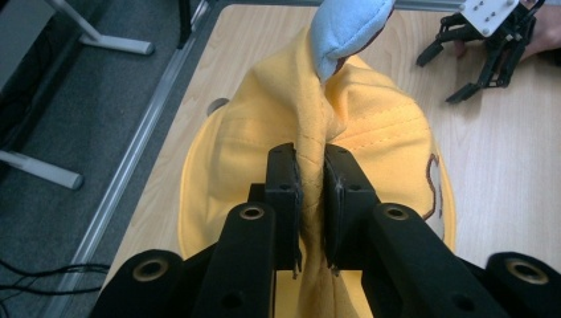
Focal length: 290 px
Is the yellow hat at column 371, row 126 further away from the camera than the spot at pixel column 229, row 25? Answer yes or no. No.
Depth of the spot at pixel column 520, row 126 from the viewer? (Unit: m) Approximately 0.401 meters.
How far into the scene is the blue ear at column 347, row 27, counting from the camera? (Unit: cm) Approximately 8.8 centimeters.
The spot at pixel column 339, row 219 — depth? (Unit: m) Approximately 0.080 meters.
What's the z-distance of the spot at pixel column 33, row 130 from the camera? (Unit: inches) Approximately 58.6 inches.
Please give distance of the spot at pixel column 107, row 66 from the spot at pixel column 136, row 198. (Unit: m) Approximately 0.807 meters.
